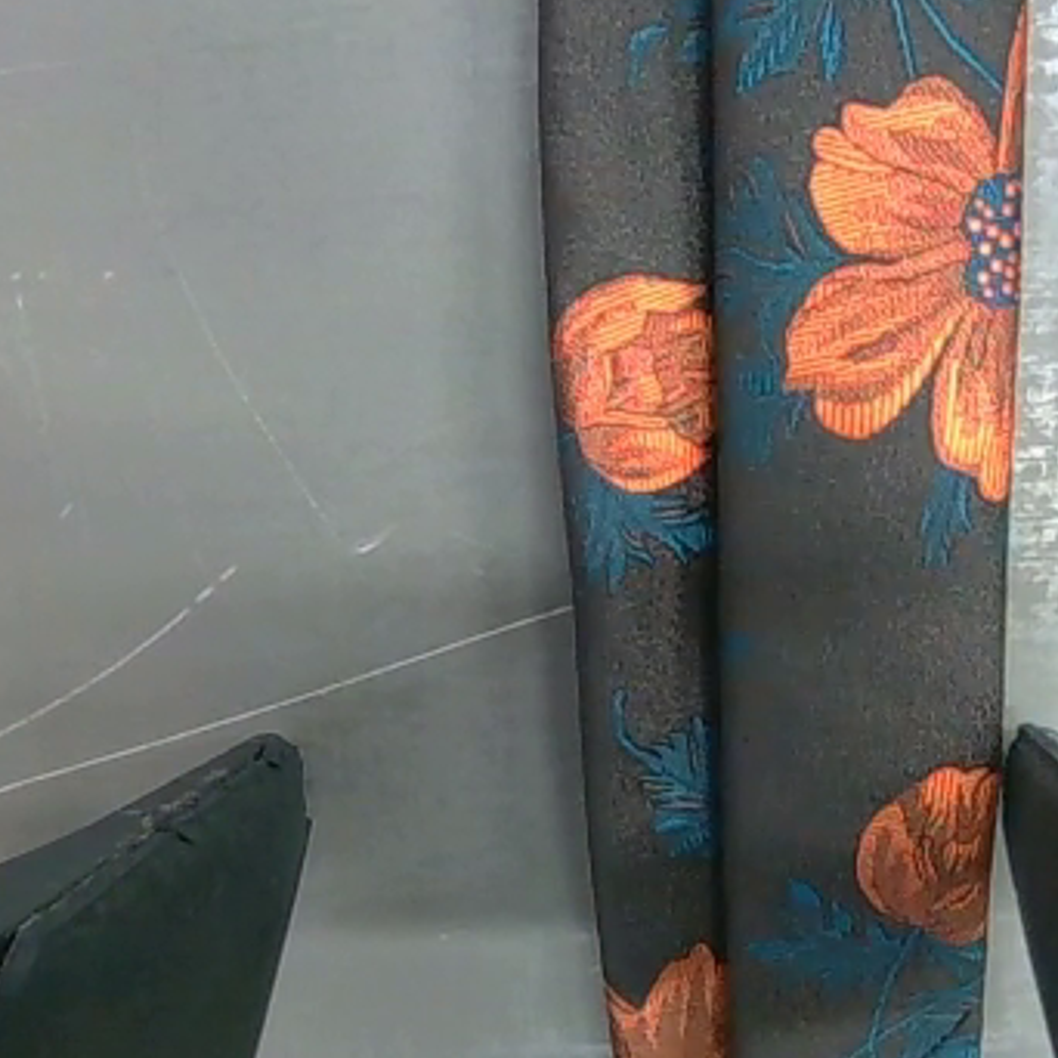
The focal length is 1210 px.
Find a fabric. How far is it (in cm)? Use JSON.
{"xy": [787, 47], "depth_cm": 12.0}
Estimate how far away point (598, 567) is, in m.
0.136
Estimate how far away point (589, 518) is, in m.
0.135
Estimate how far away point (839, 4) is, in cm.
11.9
